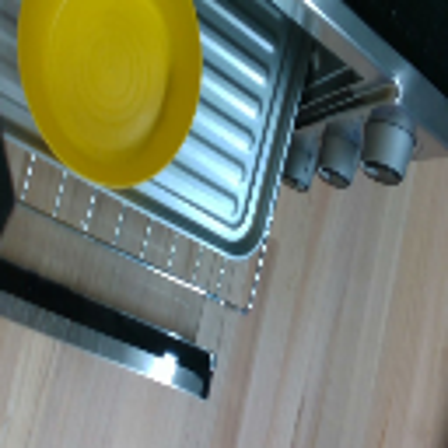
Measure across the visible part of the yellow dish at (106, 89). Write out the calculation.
Actual size ≈ 11.3 cm
Opposite edges: (26, 94), (197, 94)
Size in pixels = 197 - 26 = 171 px
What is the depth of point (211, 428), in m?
0.458
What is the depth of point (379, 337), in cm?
53.6
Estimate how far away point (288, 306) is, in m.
0.494
